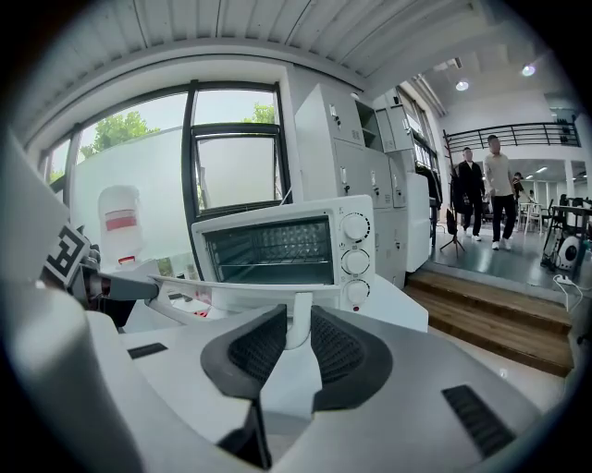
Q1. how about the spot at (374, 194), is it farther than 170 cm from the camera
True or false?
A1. false

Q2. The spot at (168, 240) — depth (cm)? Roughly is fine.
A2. 102 cm

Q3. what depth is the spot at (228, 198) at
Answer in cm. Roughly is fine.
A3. 127 cm

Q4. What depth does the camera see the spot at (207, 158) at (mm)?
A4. 1118 mm

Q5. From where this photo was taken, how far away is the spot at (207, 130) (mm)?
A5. 970 mm

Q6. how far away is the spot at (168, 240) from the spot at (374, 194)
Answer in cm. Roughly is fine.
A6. 176 cm

